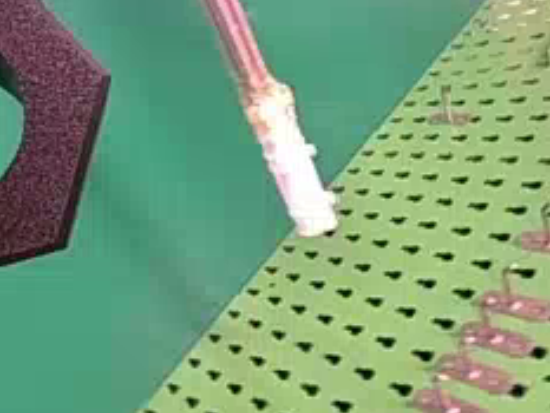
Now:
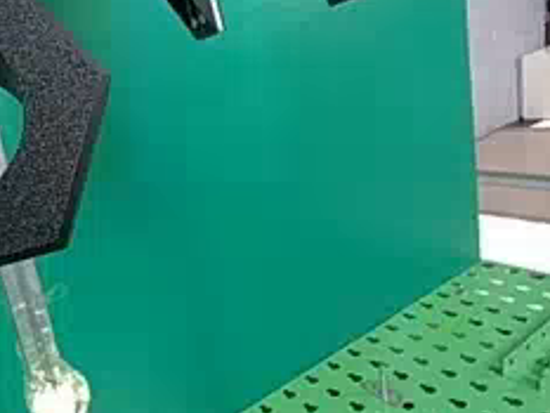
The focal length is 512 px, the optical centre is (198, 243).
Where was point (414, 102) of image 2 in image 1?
out of view
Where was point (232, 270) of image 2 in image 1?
[293, 54]
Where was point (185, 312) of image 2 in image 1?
hidden
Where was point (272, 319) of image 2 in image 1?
[336, 92]
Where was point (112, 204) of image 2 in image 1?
[183, 17]
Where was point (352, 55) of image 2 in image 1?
out of view
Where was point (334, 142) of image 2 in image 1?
out of view
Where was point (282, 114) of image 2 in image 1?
out of view
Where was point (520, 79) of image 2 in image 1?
out of view
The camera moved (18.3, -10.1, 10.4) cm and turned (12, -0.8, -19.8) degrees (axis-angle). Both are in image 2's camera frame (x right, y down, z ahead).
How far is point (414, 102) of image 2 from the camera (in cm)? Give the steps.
In image 1: out of view, so can't triangulate
Estimated depth ≈ 89.9 cm
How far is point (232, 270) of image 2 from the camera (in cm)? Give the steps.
In image 1: (293, 54)
Lens distortion: small
With the camera's turn undone = (293, 54) rotated by (-12, 0.8, 19.8) degrees = (334, 208)
Disparity in x = 334 - 232 = 102 px
Pixels from centre = 334 - 198 = 136 px
Depth = (focal length * move right - pixels from centre * move ahead) / disparity = (512 * 18.3 - 136 * 10.4) / 102 = (9369.6 - 1414.4) / 102 = 7955.2 / 102 = 78.0 cm
